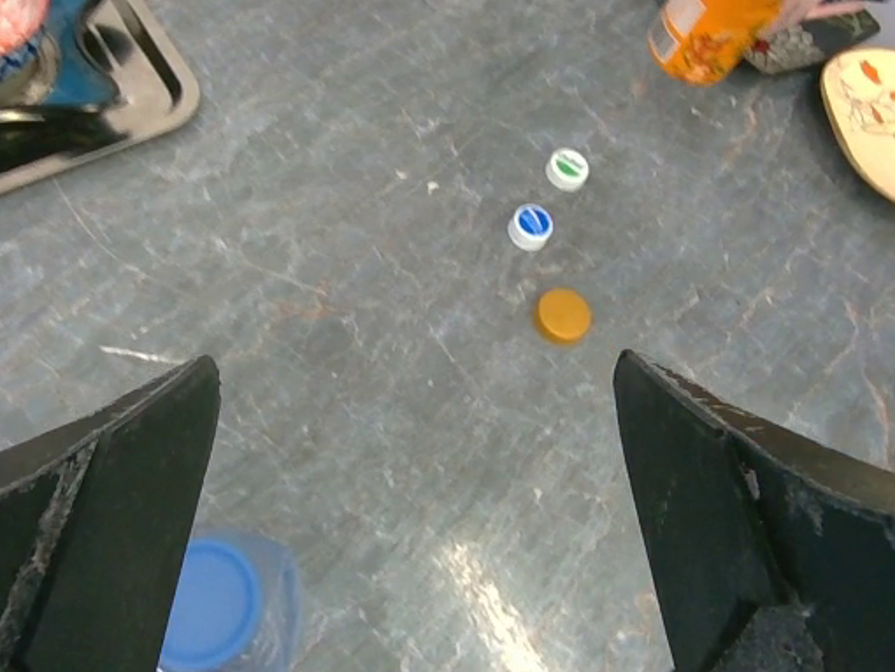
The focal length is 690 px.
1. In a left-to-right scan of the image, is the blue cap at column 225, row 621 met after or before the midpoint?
before
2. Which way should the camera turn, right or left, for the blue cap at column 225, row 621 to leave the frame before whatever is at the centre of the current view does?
right
